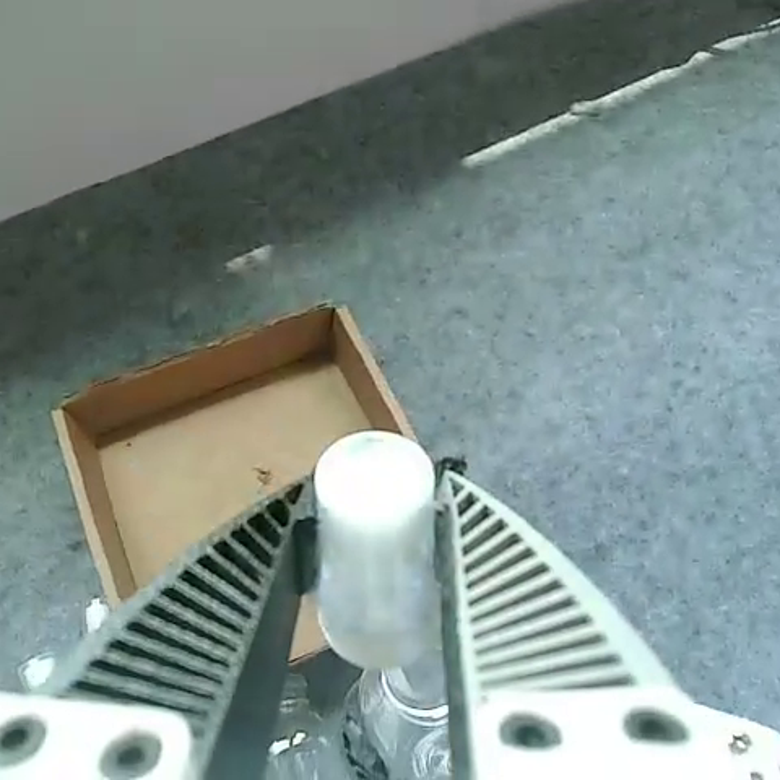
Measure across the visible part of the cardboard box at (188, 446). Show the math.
Real size ≈ 15.9 cm
Edge pixels: (78, 509), (366, 346)
Apparent size = √((366 − 78)² + (509 − 346)²) = 331 px
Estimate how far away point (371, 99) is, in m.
0.509
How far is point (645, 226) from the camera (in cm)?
46.3
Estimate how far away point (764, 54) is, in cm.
53.3
